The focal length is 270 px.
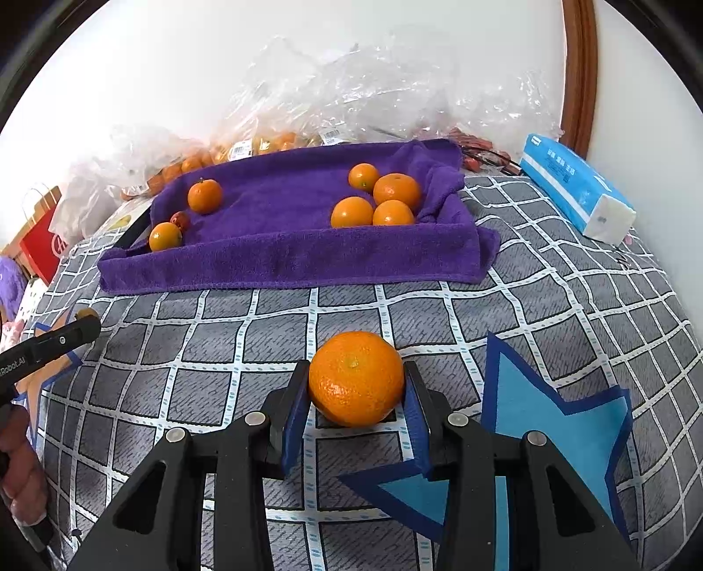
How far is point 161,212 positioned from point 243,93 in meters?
0.261

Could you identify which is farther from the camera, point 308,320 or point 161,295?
point 161,295

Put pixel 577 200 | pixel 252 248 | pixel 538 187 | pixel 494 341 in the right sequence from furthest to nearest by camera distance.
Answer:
1. pixel 538 187
2. pixel 577 200
3. pixel 252 248
4. pixel 494 341

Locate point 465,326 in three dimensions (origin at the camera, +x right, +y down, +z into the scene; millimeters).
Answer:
(64, 16, 148)

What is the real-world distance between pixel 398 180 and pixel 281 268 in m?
0.124

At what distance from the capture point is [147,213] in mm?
241

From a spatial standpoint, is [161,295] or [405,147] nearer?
[161,295]

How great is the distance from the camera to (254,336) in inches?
6.00

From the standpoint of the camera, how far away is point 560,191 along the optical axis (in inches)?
8.65

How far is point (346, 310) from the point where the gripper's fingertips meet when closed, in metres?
0.045

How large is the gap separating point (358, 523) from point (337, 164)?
1.114ft

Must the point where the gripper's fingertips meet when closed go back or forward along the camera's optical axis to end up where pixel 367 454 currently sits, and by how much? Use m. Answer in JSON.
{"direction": "back", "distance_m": 0.028}

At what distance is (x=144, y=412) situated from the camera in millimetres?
112

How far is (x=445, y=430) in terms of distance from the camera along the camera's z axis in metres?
0.073

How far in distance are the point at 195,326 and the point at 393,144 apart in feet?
0.956

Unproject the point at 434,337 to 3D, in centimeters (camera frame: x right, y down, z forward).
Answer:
(4.3, 2.1, 14.4)

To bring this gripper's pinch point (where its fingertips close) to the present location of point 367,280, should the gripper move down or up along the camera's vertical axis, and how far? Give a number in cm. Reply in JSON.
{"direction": "up", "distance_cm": 4.9}

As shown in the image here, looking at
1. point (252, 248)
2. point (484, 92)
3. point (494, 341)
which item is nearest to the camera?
point (494, 341)

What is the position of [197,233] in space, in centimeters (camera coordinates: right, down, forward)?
(-16.2, -6.8, 23.6)

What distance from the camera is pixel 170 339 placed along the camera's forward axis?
0.152m

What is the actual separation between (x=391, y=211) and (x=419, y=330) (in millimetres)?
87

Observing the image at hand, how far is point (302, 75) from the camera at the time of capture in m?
0.324

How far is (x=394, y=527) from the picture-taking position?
0.252 ft

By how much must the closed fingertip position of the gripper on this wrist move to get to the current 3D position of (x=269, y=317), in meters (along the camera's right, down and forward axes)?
(-0.055, -0.025, 0.033)

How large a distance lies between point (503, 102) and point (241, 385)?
1.709 feet

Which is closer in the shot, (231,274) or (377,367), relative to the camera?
(377,367)

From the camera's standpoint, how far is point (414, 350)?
0.140 meters
